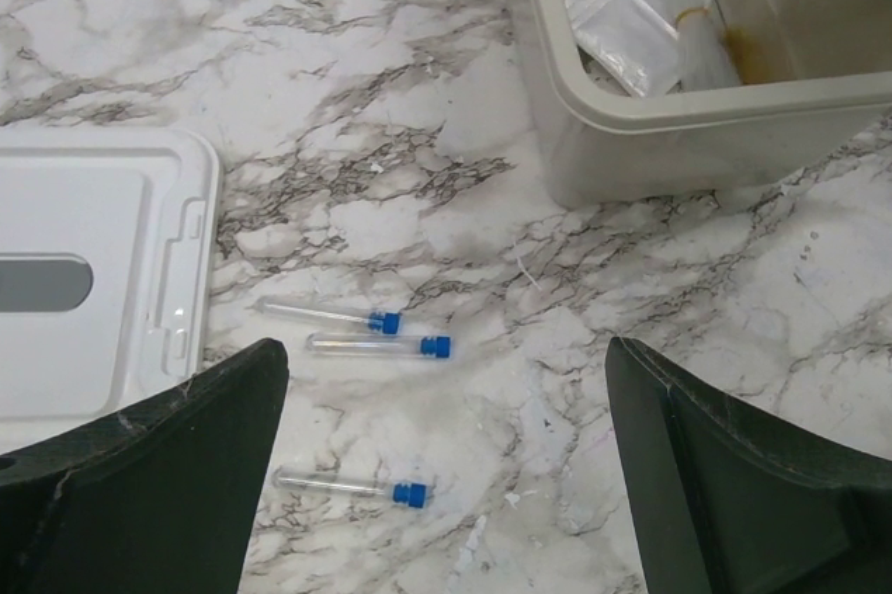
If a zoomed-in crop is centered on the white lid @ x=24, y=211 and I want it on the blue-capped tube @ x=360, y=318 instead, which way do I slide the crop, right or left?
A. right B. left
A

Would the white lid survive a crop that discards the right half of the image?
A. no B. yes
B

